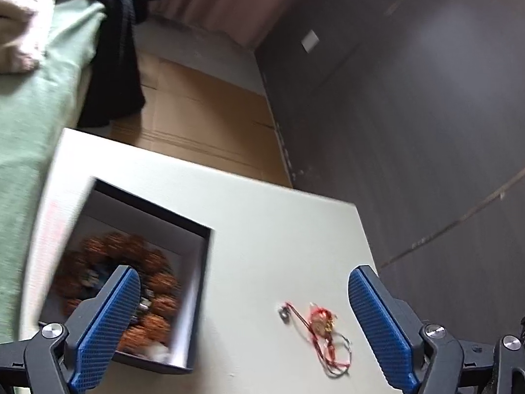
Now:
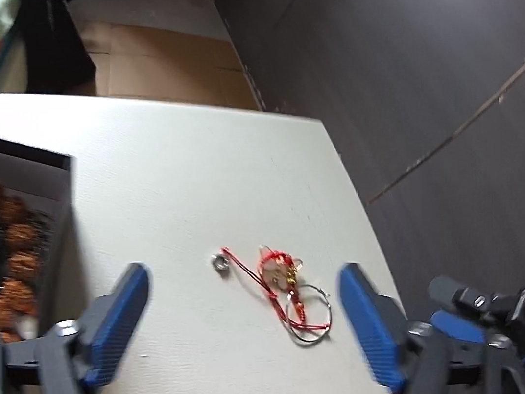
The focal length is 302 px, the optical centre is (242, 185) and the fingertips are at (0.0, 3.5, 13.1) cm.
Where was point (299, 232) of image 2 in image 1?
[336, 294]
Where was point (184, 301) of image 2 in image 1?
[259, 338]
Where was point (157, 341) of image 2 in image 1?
[240, 366]
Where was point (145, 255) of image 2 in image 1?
[232, 302]
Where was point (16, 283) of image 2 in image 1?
[159, 318]
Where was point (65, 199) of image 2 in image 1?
[200, 259]
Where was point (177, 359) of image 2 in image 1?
[251, 380]
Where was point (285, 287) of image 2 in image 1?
[323, 334]
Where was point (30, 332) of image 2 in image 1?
[160, 354]
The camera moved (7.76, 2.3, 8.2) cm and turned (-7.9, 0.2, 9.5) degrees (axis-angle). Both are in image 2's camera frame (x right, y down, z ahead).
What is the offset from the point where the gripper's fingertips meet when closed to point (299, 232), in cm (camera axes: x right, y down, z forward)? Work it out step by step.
In image 1: (336, 294)
Lens distortion: too large to triangulate
Depth by eye ≈ 27.8 cm
Right of the camera ≈ 5.4 cm
Down from the camera ≈ 4.4 cm
From the fingertips = (right, down, depth) − fingertips = (5.4, 4.4, 27.8) − (0.0, 3.5, 13.1) = (5.4, 0.9, 14.7) cm
Would the fingertips close on that exact spot? no
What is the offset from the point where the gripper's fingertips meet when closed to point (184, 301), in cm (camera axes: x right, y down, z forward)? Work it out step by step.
In image 1: (259, 338)
Lens distortion: too large to triangulate
Depth by eye ≈ 20.0 cm
Right of the camera ≈ -4.1 cm
Down from the camera ≈ 8.2 cm
From the fingertips = (right, down, depth) − fingertips = (-4.1, 8.2, 20.0) − (0.0, 3.5, 13.1) = (-4.1, 4.7, 6.9) cm
Would the fingertips close on that exact spot? no
